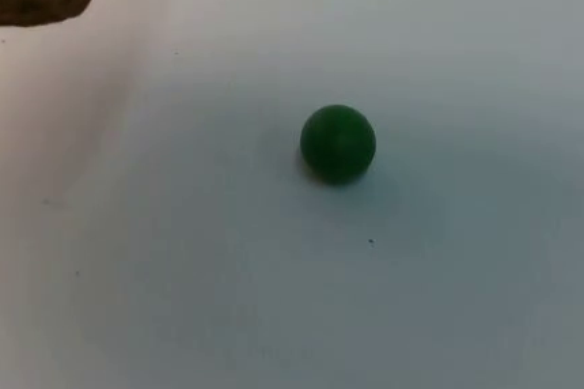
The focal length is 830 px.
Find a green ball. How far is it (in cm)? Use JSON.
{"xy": [337, 138], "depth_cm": 47.3}
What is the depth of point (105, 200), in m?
0.479
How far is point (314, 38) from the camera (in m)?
0.579
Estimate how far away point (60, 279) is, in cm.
44.4
